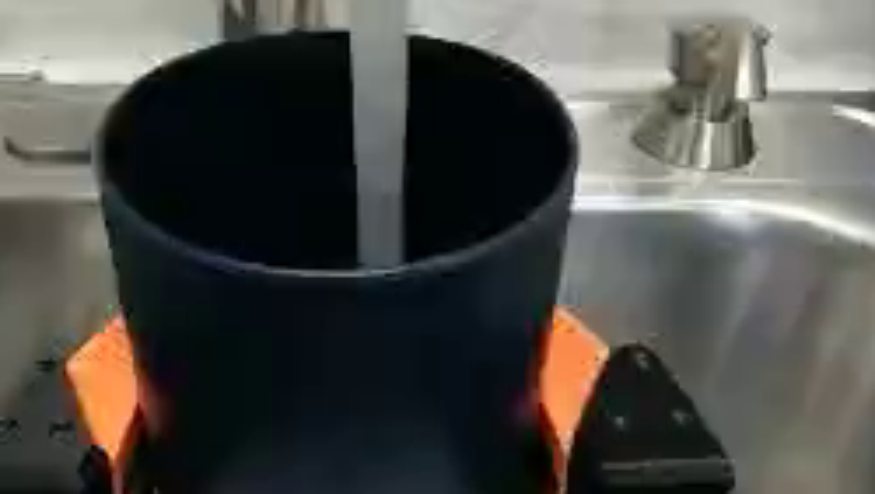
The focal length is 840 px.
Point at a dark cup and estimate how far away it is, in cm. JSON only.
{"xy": [337, 408], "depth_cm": 10.3}
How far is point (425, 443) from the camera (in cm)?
10.9
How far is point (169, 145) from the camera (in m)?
0.140
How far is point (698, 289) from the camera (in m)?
0.360
